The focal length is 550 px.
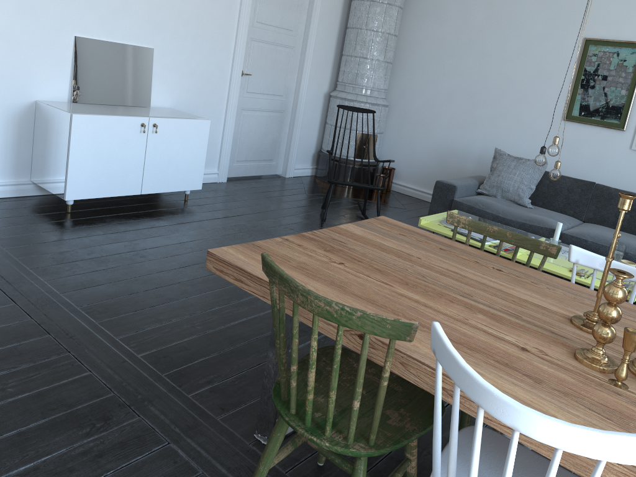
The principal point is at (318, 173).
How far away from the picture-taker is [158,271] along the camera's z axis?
10.6 feet

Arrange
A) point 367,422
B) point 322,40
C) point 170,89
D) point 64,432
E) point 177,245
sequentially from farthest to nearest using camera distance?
1. point 322,40
2. point 170,89
3. point 177,245
4. point 64,432
5. point 367,422

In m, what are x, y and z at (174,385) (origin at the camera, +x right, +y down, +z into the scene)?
(-0.57, 0.84, 2.17)

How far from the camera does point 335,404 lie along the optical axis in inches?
58.4

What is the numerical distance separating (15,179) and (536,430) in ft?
13.5

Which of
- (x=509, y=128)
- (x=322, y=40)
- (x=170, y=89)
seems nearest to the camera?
(x=170, y=89)

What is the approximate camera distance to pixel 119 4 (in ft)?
14.3

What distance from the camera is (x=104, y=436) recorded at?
1836mm

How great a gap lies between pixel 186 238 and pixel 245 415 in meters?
1.93

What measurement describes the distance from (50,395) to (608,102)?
16.9ft

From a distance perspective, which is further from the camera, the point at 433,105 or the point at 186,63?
the point at 433,105

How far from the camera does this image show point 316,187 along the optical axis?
6.15 meters

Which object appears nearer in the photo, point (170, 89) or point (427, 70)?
point (170, 89)

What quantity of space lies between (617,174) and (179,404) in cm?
469

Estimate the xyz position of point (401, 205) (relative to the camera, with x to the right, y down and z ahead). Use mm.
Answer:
(919, 352, 6018)

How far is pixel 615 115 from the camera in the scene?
5.19 metres

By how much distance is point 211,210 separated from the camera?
461cm

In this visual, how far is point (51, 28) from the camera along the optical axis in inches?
158

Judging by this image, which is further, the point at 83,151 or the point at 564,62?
the point at 564,62

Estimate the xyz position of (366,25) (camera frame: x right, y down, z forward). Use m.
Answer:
(0.55, -1.67, 6.17)

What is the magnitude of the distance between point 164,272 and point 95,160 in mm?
1203

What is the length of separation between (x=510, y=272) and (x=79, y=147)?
303 centimetres

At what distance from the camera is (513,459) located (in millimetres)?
980
